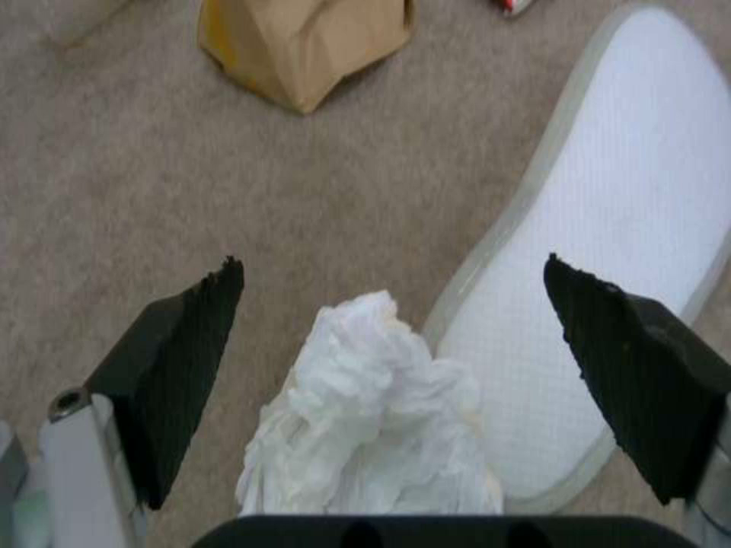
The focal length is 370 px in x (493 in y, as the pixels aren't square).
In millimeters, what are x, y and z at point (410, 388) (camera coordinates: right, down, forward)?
(17, 33, 141)

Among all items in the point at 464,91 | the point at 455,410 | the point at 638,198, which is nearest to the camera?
the point at 455,410

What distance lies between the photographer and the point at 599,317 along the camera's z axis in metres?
0.099

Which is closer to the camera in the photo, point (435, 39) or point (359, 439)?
point (359, 439)

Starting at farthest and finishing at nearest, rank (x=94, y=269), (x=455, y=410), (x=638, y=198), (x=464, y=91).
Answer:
(x=464, y=91) → (x=94, y=269) → (x=638, y=198) → (x=455, y=410)

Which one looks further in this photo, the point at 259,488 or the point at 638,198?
the point at 638,198

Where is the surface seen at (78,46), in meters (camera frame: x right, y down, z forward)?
(-0.244, -0.144, 0.311)

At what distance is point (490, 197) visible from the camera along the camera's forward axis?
0.224m

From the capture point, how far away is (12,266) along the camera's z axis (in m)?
0.223

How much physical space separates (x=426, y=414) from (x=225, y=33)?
0.786 feet

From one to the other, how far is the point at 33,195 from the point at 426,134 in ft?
0.874

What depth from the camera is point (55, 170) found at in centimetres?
25.5

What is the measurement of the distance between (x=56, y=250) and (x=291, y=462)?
0.627ft

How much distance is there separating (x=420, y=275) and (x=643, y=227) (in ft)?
0.355

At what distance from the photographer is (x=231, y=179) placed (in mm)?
242

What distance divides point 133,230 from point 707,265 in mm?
316

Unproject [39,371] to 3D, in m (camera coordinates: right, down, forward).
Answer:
(-0.174, 0.039, 0.195)

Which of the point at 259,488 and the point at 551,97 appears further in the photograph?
the point at 551,97

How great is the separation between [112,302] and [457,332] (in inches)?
7.54

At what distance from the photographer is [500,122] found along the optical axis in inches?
9.80

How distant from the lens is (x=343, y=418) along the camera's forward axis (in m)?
0.143

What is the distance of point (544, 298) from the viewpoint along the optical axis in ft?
0.530

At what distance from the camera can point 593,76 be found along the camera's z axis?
0.200m
